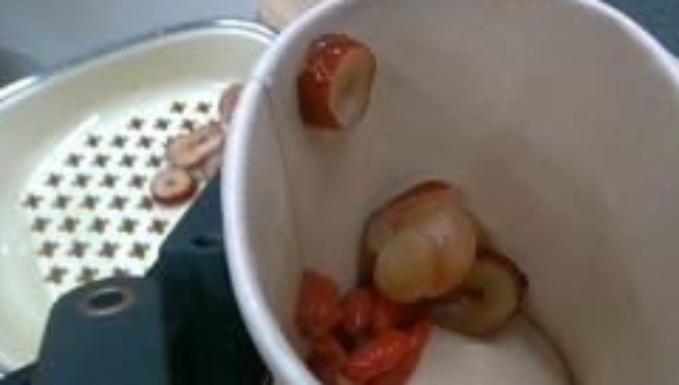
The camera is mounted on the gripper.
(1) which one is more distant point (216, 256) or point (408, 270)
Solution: Point (408, 270).
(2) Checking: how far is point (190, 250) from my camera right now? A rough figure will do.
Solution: 76 mm.
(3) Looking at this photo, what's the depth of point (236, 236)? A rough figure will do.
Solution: 72 mm.
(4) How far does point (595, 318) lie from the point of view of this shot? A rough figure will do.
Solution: 115 mm.
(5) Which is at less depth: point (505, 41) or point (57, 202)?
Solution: Point (505, 41).
